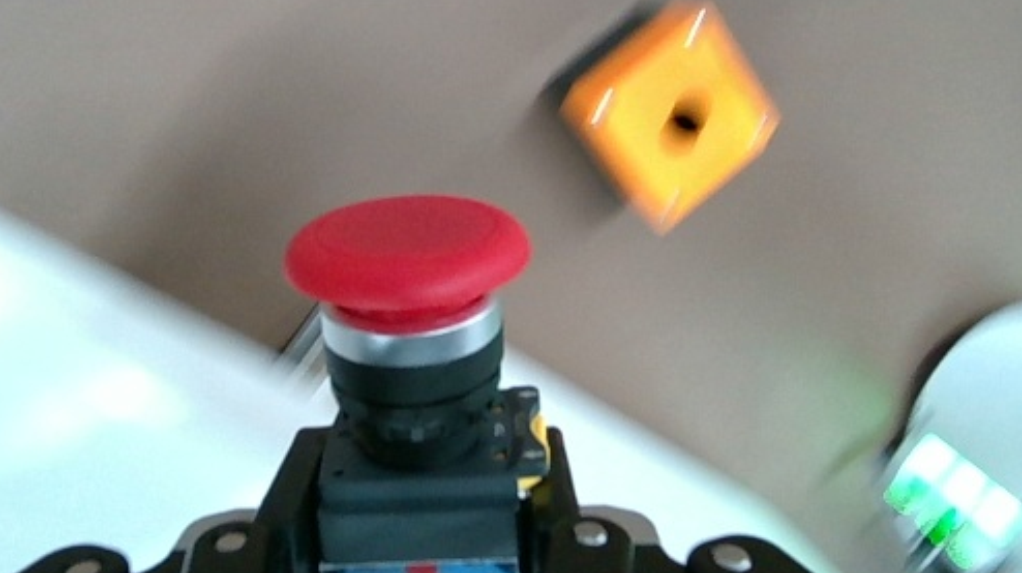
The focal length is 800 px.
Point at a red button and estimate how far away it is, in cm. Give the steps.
Pixel: (414, 261)
Opposite edges: (286, 263), (526, 263)
Size in pixels = 526 − 286 = 240 px
True size ≈ 3.8 cm
Depth = focal length × true size ÷ size in pixels = 800 × 3.8 ÷ 240 = 12.7 cm
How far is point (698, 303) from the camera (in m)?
0.505
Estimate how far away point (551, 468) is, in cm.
13.9
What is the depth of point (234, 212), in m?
0.410
